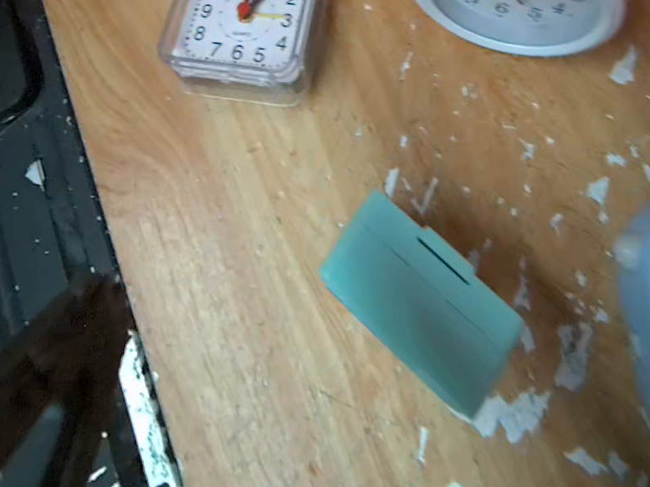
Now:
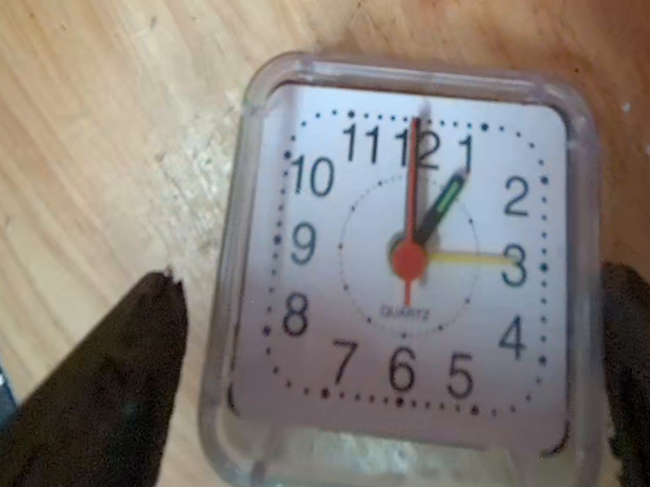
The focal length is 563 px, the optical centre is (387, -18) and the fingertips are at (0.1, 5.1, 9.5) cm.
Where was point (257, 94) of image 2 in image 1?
out of view
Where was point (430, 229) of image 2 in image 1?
[255, 6]
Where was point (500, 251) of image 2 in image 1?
[282, 15]
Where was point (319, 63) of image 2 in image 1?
out of view
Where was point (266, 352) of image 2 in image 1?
[185, 45]
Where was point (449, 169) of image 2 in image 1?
out of view
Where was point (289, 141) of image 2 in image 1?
out of view
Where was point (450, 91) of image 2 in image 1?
out of view
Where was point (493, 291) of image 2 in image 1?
[277, 28]
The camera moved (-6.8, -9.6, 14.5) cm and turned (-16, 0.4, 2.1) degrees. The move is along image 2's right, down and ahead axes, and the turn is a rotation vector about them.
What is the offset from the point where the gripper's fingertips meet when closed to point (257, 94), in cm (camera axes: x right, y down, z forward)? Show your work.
In image 1: out of view, so can't triangulate
Depth by eye ≈ 11.2 cm
Right of the camera = (x - centre x) × depth / focal length = (257 - 387) × 11.2 / 563 = -2.6 cm
Down from the camera = (y - centre y) × depth / focal length = (94 - (-18)) × 11.2 / 563 = 2.2 cm
Offset = (right, down, depth) - fingertips = (-2.6, 2.2, 11.2) - (0.1, 5.1, 9.5) = (-2.7, -2.9, 1.7) cm
Is that point where the fingertips would close? no
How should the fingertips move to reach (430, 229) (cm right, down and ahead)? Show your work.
In image 1: (255, 6)
Lens distortion: small
Corrected for the turn = (255, 6) rotated by (16, -0.4, -2.1) degrees = (245, -149)
Shift in y = -149 - 229 = -378 px
Pixels from centre = -149 - (-18) = -131 px
Depth = (focal length × move down - pixels from centre × move ahead) / shift = (563 × (-9.6) - (-131) × 14.5) / (-378) = (-5404.8 - (-1899.5)) / (-378) = -3505.3 / (-378) = 9.3 cm
Right of the camera ≈ 0.7 cm
Down from the camera ≈ 3.8 cm
Offset = (right, down, depth) - fingertips = (0.7, 3.8, 9.3) - (0.1, 5.1, 9.5) = (0.6, -1.3, -0.2) cm
Is that point where the fingertips would close? maybe
